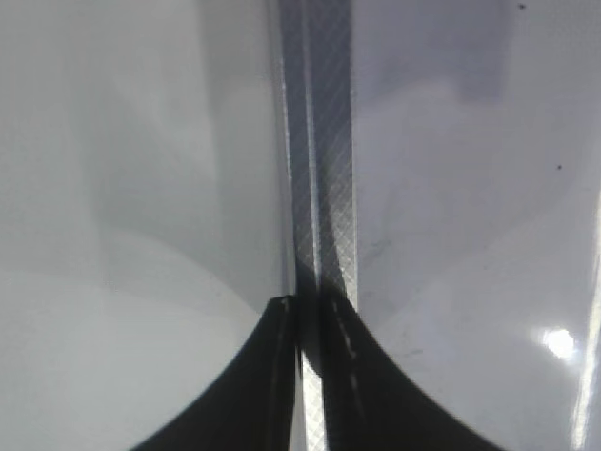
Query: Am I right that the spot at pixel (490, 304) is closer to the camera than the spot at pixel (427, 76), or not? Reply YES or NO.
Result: NO
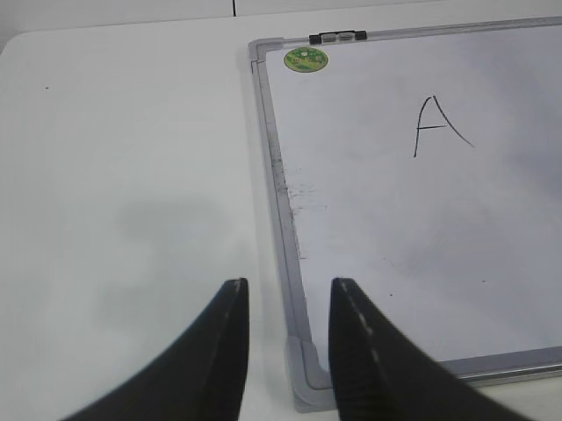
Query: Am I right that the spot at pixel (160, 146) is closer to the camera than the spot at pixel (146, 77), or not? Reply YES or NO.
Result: YES
